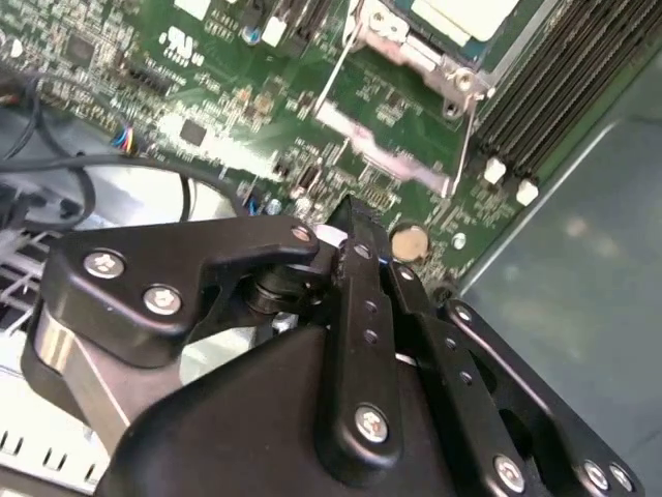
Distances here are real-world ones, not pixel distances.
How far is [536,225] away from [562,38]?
85 millimetres

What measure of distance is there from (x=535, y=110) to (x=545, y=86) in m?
0.011

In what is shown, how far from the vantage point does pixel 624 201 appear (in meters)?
0.169

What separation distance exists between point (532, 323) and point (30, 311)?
0.822 ft

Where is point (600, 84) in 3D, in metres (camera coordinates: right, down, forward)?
(0.124, -0.074, 0.186)

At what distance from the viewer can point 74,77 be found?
18.8 centimetres

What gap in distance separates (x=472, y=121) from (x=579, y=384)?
0.613 ft

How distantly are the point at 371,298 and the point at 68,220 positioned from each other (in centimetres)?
20.5

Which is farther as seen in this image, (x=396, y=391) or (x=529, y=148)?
(x=529, y=148)

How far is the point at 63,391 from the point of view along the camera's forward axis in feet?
0.257

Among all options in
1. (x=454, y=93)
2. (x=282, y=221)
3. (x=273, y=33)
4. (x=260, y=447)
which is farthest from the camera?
(x=454, y=93)

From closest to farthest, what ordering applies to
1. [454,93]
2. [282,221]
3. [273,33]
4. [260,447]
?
[260,447] < [282,221] < [273,33] < [454,93]

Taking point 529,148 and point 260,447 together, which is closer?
point 260,447

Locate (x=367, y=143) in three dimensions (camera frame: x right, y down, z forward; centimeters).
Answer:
(1.9, -5.0, 20.1)

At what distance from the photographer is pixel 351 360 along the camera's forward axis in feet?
0.249

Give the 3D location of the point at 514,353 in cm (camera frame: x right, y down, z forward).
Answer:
(5.2, 3.1, 11.5)

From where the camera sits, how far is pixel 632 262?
0.204 metres

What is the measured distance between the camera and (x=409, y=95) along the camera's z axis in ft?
0.627

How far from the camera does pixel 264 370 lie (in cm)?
7.4

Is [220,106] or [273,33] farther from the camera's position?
[220,106]

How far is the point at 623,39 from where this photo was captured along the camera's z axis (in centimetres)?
17.8

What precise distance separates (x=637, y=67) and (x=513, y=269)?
10.7cm

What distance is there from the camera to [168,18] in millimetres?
177
